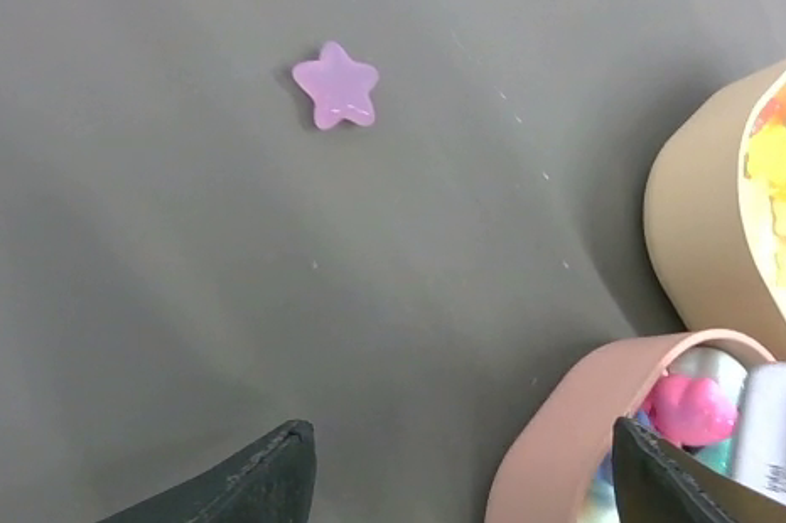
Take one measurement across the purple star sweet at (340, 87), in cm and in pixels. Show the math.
Physical size ≈ 2.0 cm
Edge pixels: (322, 49), (359, 125)
Apparent size = √((359 − 322)² + (125 − 49)²) = 85 px
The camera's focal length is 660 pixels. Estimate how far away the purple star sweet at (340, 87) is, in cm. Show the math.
Distance = focal length × physical size / apparent size = 660 × 2.0 / 85 = 15.5 cm
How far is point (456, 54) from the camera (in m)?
0.184
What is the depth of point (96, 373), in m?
0.137
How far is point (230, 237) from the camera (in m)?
0.151
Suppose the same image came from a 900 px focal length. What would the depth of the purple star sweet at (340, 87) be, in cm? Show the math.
Distance = focal length × physical size / apparent size = 900 × 2.0 / 85 = 21.2 cm
